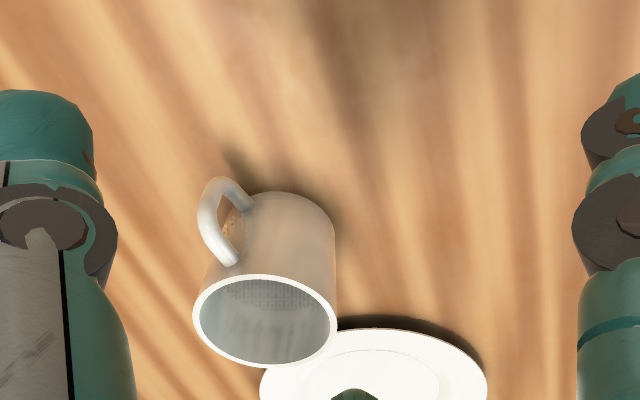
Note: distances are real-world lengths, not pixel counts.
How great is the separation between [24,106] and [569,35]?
25.9 cm

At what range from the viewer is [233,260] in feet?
0.82

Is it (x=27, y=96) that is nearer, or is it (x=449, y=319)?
(x=27, y=96)

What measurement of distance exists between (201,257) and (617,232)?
317mm

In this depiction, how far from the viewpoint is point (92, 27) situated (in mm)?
250

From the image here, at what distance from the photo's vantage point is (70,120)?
0.10 meters

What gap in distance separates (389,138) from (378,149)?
0.01 meters

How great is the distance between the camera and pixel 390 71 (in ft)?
0.85

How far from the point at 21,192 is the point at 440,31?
0.738 ft

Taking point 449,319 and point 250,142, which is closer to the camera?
point 250,142

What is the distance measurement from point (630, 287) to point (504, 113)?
0.23m

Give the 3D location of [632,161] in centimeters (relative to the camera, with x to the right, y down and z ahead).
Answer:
(5.5, -0.7, 7.8)

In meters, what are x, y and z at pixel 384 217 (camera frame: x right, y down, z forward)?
(0.047, 0.013, 0.321)

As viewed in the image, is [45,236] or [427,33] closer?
[45,236]

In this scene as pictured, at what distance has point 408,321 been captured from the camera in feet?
1.27

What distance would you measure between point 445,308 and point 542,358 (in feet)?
0.39

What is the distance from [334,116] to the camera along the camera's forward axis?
276 mm

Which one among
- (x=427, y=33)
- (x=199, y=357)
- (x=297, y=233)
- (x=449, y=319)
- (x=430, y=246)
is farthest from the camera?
(x=199, y=357)

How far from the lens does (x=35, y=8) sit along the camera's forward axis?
0.804ft

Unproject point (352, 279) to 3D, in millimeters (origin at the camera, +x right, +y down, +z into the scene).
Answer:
(26, 64, 359)

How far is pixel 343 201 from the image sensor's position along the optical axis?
1.031 feet

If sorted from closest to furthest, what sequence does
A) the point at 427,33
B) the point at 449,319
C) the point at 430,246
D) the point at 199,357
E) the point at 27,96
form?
the point at 27,96 → the point at 427,33 → the point at 430,246 → the point at 449,319 → the point at 199,357

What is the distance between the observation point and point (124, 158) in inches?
11.80
